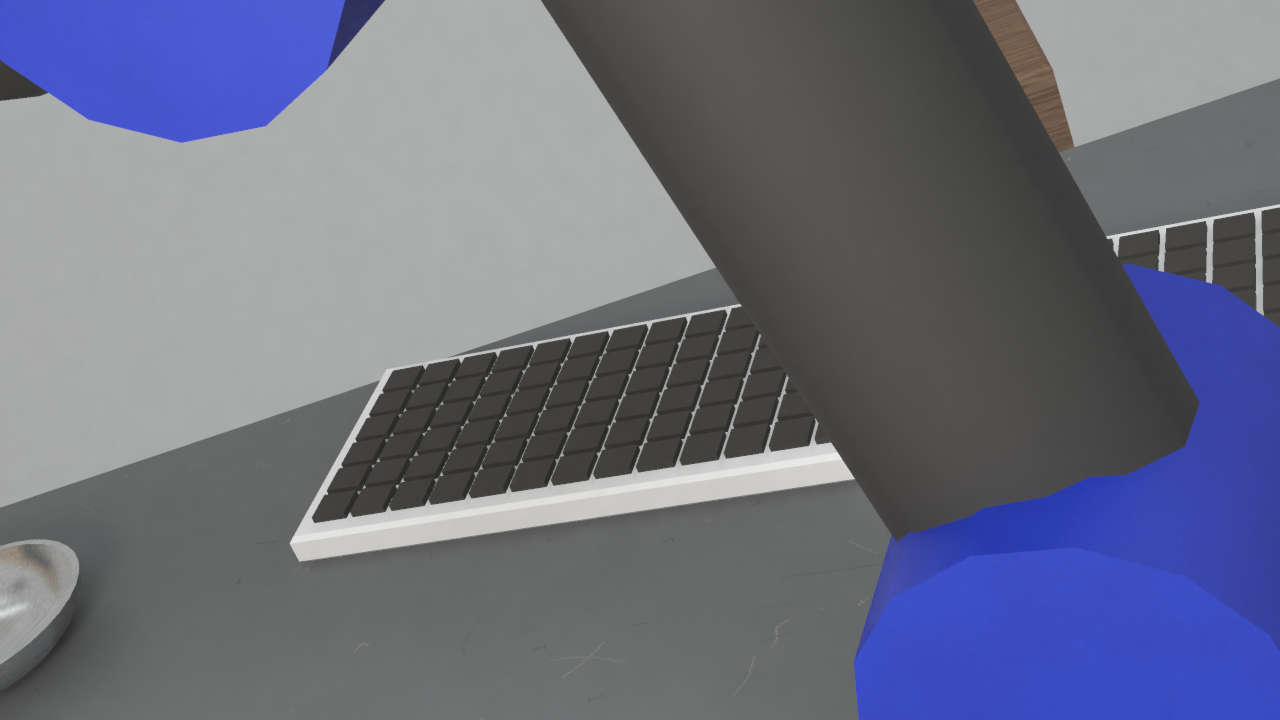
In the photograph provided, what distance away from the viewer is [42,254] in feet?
11.638

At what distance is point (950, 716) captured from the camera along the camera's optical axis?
1.335 feet

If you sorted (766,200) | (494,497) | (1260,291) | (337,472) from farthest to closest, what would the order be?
(337,472), (494,497), (1260,291), (766,200)

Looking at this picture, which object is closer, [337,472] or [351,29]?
[351,29]

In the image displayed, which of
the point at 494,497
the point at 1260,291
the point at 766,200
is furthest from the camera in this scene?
the point at 494,497

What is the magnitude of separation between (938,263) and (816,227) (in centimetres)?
2.2

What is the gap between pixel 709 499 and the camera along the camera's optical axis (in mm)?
848

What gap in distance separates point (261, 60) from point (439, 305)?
2490mm

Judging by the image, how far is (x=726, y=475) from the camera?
0.840m

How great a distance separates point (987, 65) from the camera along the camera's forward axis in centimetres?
37.3

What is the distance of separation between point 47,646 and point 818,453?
0.340 m

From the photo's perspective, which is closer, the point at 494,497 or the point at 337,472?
the point at 494,497

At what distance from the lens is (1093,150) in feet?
3.221

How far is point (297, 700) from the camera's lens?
0.836 meters

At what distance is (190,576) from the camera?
3.099ft

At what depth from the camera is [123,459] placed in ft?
9.224

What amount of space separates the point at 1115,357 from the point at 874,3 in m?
0.083

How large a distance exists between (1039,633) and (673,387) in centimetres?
52.1

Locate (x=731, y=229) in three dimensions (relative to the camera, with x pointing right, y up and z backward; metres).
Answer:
(0.016, 0.023, -0.377)

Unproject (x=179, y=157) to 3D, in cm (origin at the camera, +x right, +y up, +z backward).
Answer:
(-79.9, 35.1, -370.9)

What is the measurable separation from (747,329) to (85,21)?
55.2 centimetres

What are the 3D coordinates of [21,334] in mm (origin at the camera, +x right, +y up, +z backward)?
(-952, 39, -3290)
